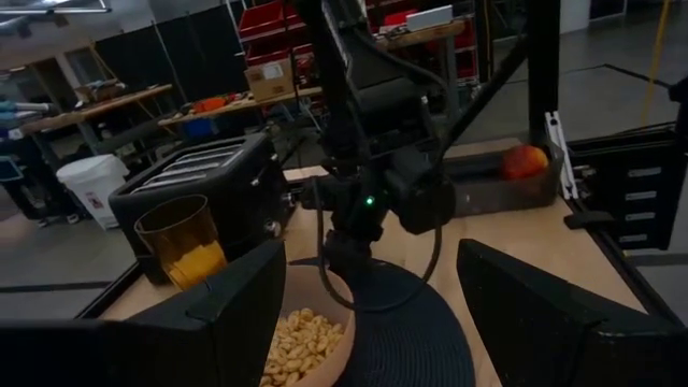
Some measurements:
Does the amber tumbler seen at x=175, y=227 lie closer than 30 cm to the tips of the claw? no
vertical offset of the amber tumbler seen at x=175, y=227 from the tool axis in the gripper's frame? down: 12.2 cm
